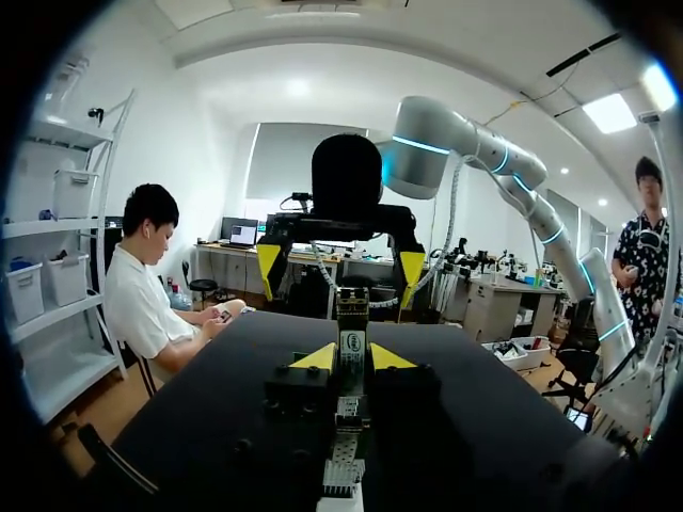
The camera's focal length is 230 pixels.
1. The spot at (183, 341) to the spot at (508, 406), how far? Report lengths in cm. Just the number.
100.4
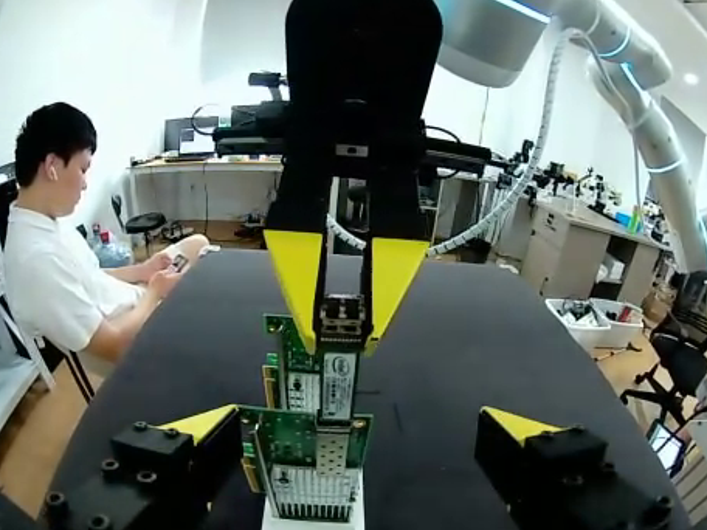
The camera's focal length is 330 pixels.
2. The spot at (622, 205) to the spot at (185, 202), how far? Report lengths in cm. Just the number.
426.6
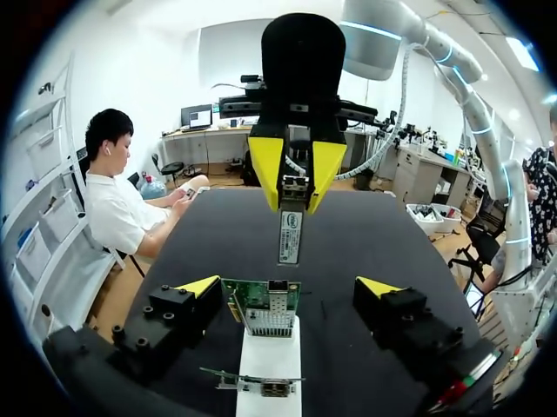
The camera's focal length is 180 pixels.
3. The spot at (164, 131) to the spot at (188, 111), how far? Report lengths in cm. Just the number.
56.9
